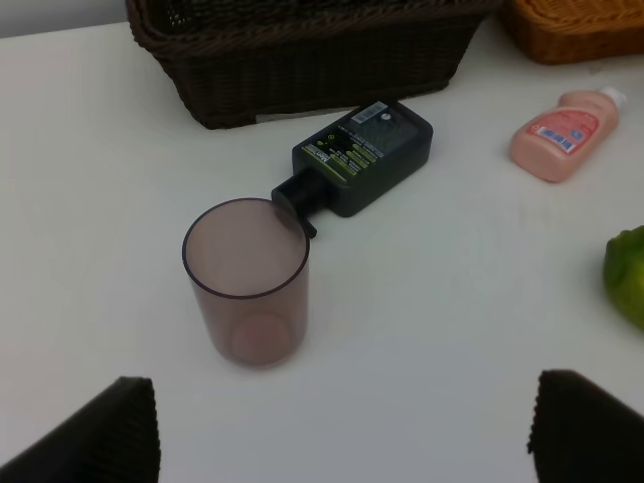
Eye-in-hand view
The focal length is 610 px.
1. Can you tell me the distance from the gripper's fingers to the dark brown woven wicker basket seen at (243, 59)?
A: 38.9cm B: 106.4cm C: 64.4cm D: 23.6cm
A
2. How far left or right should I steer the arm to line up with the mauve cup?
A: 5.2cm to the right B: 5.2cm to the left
B
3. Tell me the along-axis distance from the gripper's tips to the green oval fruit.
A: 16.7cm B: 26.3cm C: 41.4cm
B
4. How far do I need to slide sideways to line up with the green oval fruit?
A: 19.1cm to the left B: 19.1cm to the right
B
